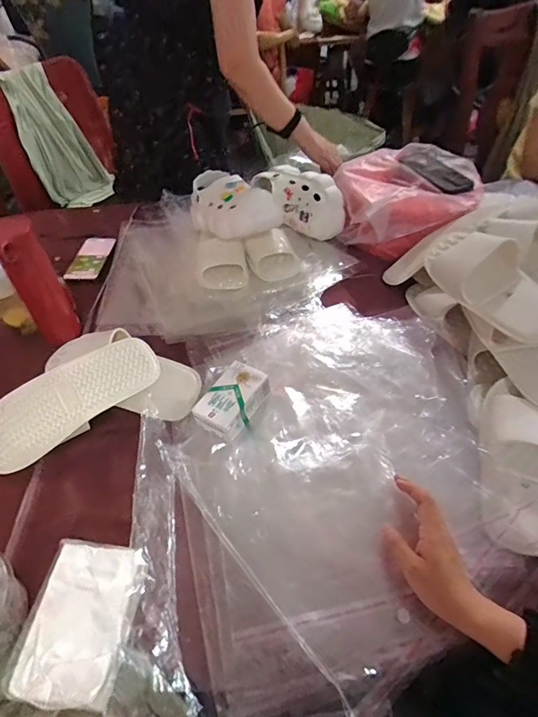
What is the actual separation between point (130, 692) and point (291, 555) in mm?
204

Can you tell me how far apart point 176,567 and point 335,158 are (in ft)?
3.00

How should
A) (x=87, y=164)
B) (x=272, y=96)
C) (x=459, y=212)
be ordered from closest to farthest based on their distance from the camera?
(x=459, y=212), (x=272, y=96), (x=87, y=164)

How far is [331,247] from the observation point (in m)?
0.83

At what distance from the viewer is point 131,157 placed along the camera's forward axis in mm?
1036

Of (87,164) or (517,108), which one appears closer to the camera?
(517,108)

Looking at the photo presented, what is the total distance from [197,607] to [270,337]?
40.1 cm

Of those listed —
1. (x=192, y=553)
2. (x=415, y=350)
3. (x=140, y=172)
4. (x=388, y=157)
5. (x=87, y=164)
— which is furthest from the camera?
(x=87, y=164)

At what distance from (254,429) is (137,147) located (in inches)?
32.43

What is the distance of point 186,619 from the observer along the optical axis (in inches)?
17.08

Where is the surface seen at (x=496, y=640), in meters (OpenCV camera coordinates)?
(0.216, 0.269, 0.383)

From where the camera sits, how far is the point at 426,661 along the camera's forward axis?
406 mm

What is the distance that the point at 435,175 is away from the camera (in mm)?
806

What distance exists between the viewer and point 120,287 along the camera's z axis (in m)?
0.78

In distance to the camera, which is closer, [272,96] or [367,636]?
[367,636]

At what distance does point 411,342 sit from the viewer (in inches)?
25.17

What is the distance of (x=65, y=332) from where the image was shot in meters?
0.70

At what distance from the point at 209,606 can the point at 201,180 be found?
75.5 centimetres

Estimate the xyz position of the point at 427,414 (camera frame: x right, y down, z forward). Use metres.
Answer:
(0.227, 0.081, 0.578)

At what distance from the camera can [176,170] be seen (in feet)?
3.49

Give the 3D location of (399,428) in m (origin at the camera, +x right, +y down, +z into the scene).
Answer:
(0.183, 0.098, 0.564)

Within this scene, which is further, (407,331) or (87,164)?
(87,164)

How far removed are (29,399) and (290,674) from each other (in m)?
0.47
